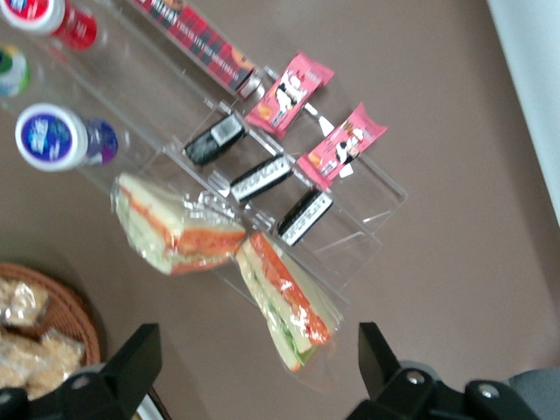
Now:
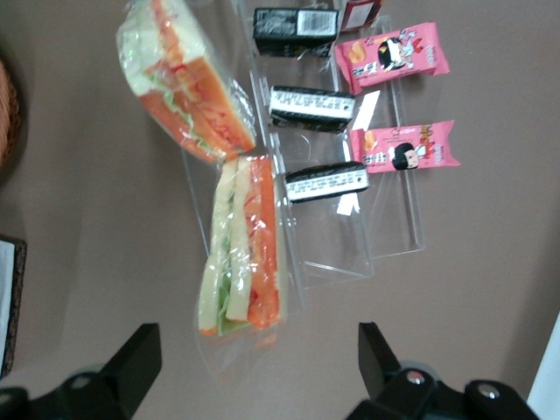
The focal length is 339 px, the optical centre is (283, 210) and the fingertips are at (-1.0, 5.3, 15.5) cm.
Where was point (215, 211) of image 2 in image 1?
[250, 289]
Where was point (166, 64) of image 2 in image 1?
[169, 245]
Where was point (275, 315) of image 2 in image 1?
[326, 331]
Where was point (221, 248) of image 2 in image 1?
[270, 311]
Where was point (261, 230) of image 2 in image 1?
[285, 285]
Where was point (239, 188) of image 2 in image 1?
[255, 266]
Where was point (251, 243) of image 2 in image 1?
[285, 298]
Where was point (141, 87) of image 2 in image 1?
[165, 267]
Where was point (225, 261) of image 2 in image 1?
[277, 319]
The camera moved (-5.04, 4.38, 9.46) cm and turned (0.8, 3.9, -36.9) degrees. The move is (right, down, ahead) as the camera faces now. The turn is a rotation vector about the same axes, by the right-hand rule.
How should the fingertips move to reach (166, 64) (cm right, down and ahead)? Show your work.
In image 1: (169, 245)
Lens distortion: small
Corrected for the turn = (169, 245) rotated by (-0.8, -3.9, 36.9) degrees = (145, 166)
Shift in y = 166 - 64 = 102 px
Pixels from centre = 166 - 210 = -44 px
Depth = (focal length × move down - pixels from centre × move ahead) / shift = (339 × 4.38 - (-44) × 9.46) / 102 = (1484.82 - (-416.24)) / 102 = 1901.06 / 102 = 18.6 cm
Right of the camera = (x - centre x) × depth / focal length = (166 - 283) × 18.6 / 339 = -6.4 cm
Down from the camera = (y - centre y) × depth / focal length = (64 - 210) × 18.6 / 339 = -8.0 cm
Offset = (right, down, depth) - fingertips = (-6.4, -8.0, 18.6) - (-1.0, 5.3, 15.5) = (-5.4, -13.3, 3.1) cm
Between the fingers? no
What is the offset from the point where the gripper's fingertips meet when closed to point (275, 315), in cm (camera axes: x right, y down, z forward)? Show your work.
In image 1: (326, 331)
Lens distortion: small
Corrected for the turn = (326, 331) rotated by (-0.8, -3.9, 36.9) degrees = (221, 331)
Shift in x = 221 - 275 = -54 px
Pixels from centre = 221 - 283 = -62 px
Depth = (focal length × move right - pixels from centre × move ahead) / shift = (339 × (-5.04) - (-62) × 9.46) / (-54) = (-1708.56 - (-586.52)) / (-54) = -1122.04 / (-54) = 20.8 cm
Right of the camera = (x - centre x) × depth / focal length = (275 - 283) × 20.8 / 339 = -0.5 cm
Down from the camera = (y - centre y) × depth / focal length = (315 - 210) × 20.8 / 339 = 6.4 cm
Offset = (right, down, depth) - fingertips = (-0.5, 6.4, 20.8) - (-1.0, 5.3, 15.5) = (0.5, 1.1, 5.3) cm
Between the fingers? no
